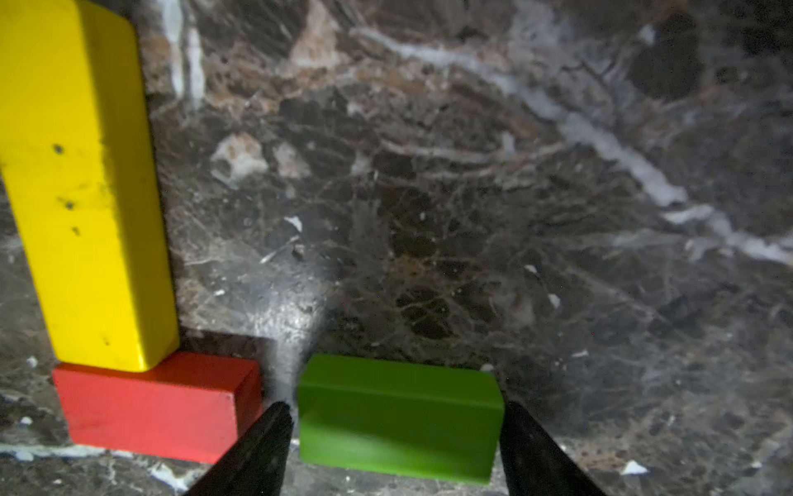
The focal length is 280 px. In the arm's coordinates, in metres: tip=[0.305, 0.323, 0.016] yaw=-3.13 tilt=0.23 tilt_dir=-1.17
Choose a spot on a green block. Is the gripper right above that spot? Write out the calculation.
Green block: at (399, 411)
Spot straight below the gripper: (394, 410)
Offset right in the image ≈ 0.002 m
Offset up in the image ≈ 0.011 m
Image right, in the arm's axes = (cos(yaw), sin(yaw)) = (cos(-3.13), sin(-3.13)) = (-1.000, -0.012)
Image up, in the arm's axes = (-sin(yaw), cos(yaw)) = (0.012, -1.000)
Move = offset right × image right + offset up × image up = 0.002 × (-1.000, -0.012) + 0.011 × (0.012, -1.000) = (-0.002, -0.011) m
Target = tip + move = (0.305, 0.323) + (-0.002, -0.011) = (0.303, 0.312) m
Distance to move = √((-0.002)² + (-0.011)²) = 0.011 m
Lined up (within 0.02 m)? 0.011 < 0.02, so yes
